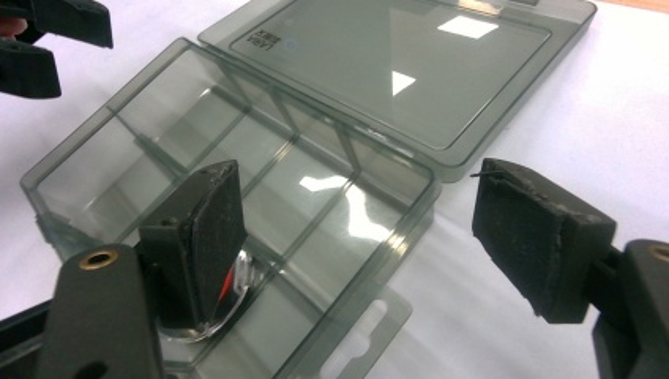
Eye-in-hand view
Report the depth value at the point at column 317, row 153. (in cm)
=> 19.7
How far off is the point at column 589, row 128 from whoever took this picture? (in cm)
=> 16.0
Which of these is closer to the viewer: the point at column 508, row 191 or the point at column 40, row 22?
=> point at column 508, row 191
In this photo, does the point at column 485, row 109 lie less than 7 cm from the point the shot was taken from?
=> No
Let me know whether the point at column 642, row 190 is farther from the camera than 29 cm.
=> No
Let me know the depth of the point at column 56, row 242. (in cm)
=> 17.3
Estimate the real-world distance between the point at column 56, row 242 and the point at column 589, row 128. (in cm)
=> 26.8
Taking depth into account, what's the distance between the point at column 485, row 109 and the point at column 508, row 191? (in cm)
=> 11.4
